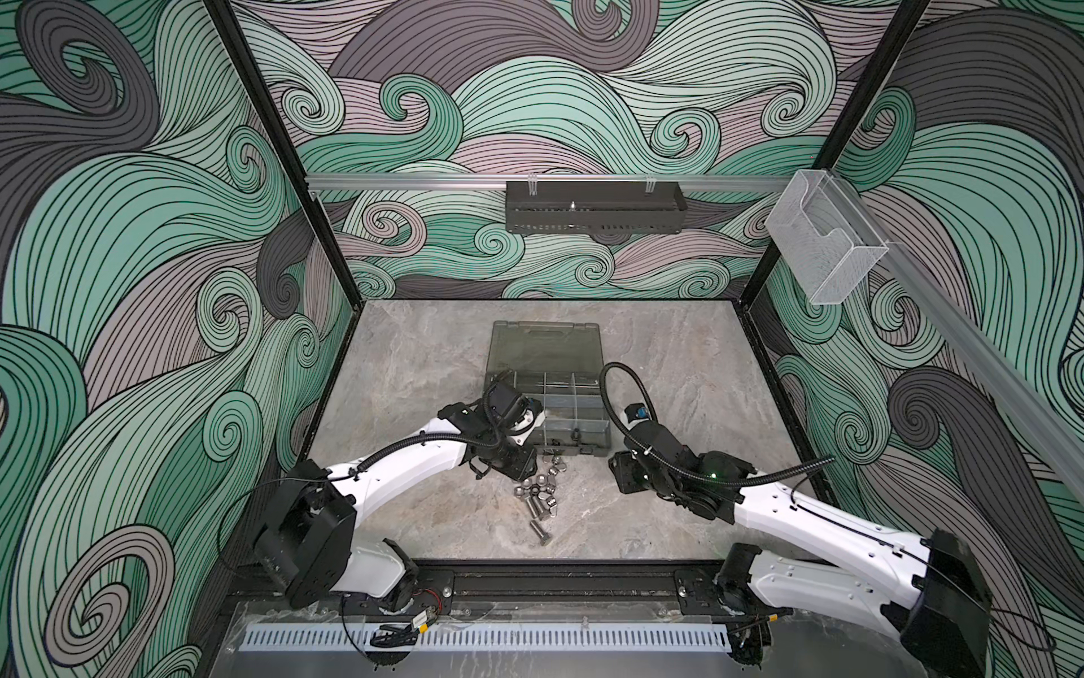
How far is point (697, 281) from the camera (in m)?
1.235
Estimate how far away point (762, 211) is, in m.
1.048
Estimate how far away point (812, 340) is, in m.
1.001
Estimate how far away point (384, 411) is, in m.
0.996
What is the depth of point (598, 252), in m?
1.159
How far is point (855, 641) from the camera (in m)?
0.709
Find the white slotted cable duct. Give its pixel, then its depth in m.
(699, 638), 0.709 m
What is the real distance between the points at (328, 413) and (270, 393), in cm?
15.1
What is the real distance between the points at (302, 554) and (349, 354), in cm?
76.4
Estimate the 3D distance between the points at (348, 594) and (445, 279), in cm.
80.7
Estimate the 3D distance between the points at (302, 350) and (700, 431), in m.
0.978
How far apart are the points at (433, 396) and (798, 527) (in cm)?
78.7
